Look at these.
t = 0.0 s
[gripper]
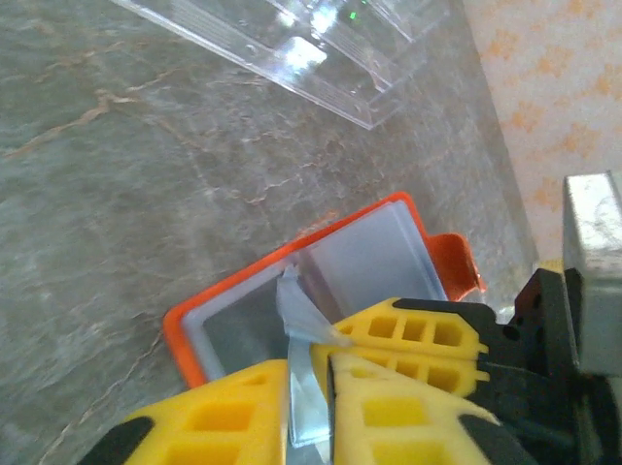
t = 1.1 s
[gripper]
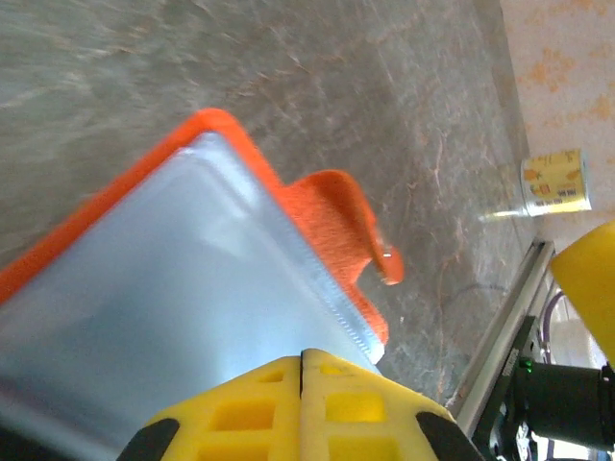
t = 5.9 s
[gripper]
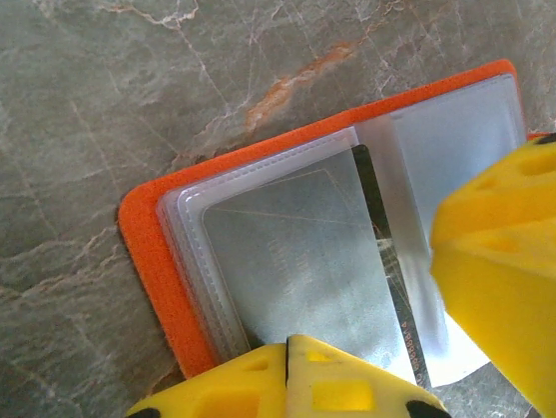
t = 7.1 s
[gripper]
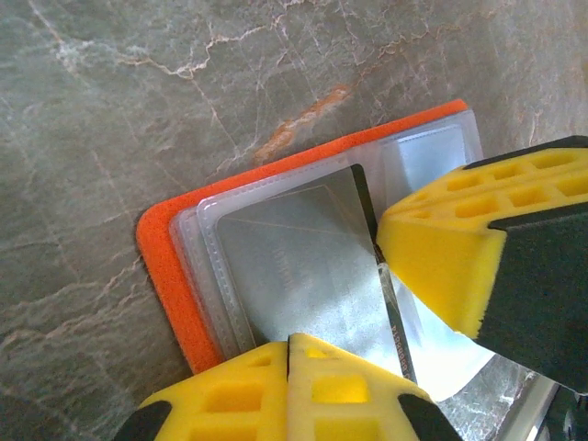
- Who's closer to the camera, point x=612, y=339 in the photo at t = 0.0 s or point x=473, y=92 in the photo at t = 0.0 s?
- Point x=612, y=339 in the photo at t = 0.0 s
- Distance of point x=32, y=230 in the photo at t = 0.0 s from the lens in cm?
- 11.5 centimetres
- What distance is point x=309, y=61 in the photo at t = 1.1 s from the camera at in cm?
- 17.7 centimetres
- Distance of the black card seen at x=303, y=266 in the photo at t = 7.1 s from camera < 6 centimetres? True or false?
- False
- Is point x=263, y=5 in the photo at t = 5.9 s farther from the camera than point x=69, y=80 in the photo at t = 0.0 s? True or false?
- False
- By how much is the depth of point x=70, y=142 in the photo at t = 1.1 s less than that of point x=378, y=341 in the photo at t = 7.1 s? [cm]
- 2.6 centimetres
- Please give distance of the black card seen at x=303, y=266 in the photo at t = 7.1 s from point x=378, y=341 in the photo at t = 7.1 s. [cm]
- 4.3 centimetres
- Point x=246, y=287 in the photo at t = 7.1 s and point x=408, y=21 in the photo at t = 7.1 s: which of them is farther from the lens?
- Point x=408, y=21 in the photo at t = 7.1 s
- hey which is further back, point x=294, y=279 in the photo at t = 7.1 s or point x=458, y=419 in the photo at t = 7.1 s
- Point x=458, y=419 in the photo at t = 7.1 s
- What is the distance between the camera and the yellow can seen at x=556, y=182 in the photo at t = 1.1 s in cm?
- 43.5 centimetres
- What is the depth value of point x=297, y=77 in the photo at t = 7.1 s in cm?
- 11.5 centimetres
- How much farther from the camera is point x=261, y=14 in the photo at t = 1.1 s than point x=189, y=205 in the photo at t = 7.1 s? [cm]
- 6.9 centimetres
